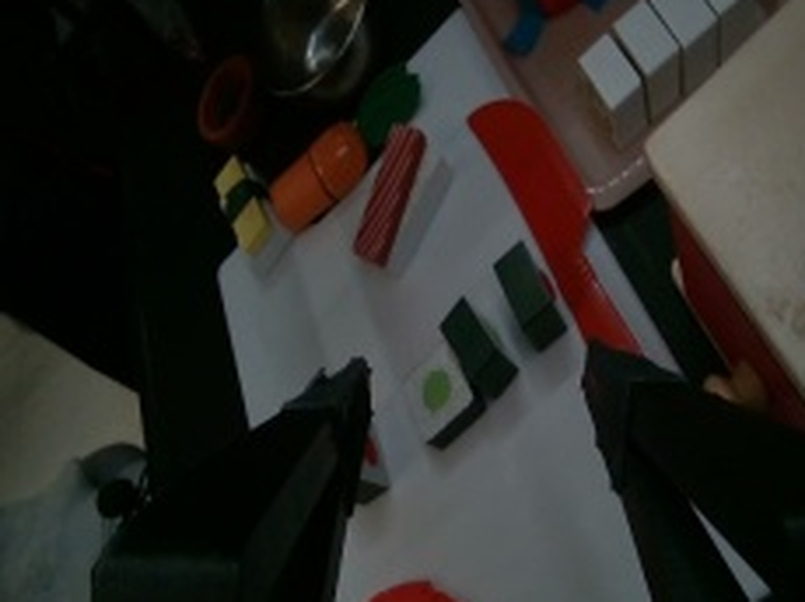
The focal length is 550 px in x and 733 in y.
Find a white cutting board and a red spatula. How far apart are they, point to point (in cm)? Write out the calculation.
White cutting board: pixel (519, 523), depth ≈ 30.5 cm
Red spatula: pixel (554, 204), depth ≈ 33.3 cm
Offset across the image ≈ 13.8 cm
Depth offset = 33.3 - 30.5 = 2.8 cm
Total distance = sqrt(offset across the image^2 + depth offset^2) = sqrt(13.8^2 + 2.8^2) = 14.1 cm
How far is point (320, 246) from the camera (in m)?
0.42
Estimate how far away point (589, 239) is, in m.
0.32
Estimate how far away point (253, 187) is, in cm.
41.7
